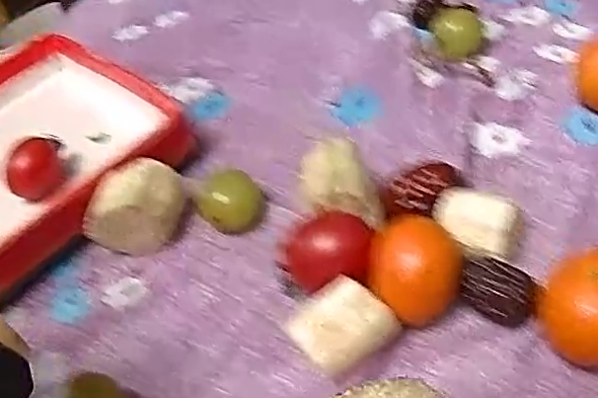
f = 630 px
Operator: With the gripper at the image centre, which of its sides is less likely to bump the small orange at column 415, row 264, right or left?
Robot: Left.
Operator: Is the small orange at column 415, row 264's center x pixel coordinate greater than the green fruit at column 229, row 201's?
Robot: Yes.
